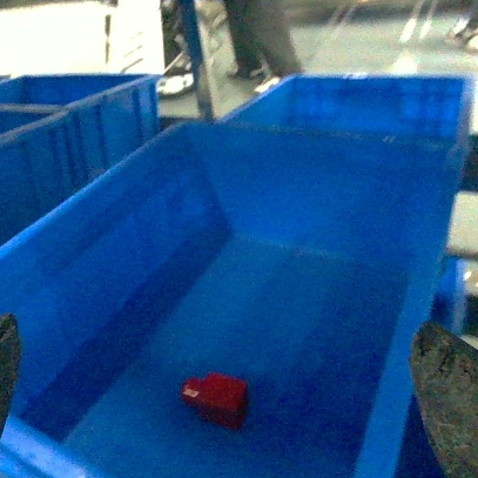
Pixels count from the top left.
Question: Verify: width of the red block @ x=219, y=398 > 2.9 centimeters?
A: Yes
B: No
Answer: A

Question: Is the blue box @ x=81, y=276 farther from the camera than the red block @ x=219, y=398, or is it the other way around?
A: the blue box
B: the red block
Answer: A

